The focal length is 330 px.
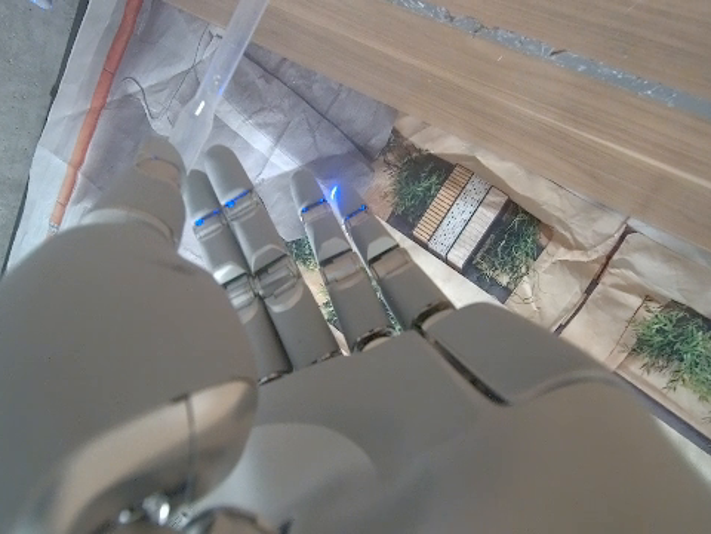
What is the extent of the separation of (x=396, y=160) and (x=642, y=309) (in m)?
0.37

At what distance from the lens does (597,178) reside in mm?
427

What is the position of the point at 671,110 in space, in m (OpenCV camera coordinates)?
(0.218, -0.100, 0.264)

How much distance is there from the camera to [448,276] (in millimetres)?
525

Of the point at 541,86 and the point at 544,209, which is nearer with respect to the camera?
the point at 541,86

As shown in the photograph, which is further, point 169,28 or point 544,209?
point 169,28

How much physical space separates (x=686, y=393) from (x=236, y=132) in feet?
2.48

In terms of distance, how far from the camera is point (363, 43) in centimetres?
39.2

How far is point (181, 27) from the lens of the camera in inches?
24.93

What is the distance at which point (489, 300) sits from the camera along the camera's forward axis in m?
0.51

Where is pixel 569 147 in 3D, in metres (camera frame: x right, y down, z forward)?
(0.224, -0.116, 0.387)

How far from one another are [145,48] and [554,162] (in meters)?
0.77

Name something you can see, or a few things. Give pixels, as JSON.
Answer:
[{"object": "clear pipette", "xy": [224, 67]}]

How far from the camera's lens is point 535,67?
288mm

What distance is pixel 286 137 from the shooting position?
1.975ft

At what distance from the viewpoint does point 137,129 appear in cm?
65.8

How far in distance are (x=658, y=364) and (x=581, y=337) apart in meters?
0.09
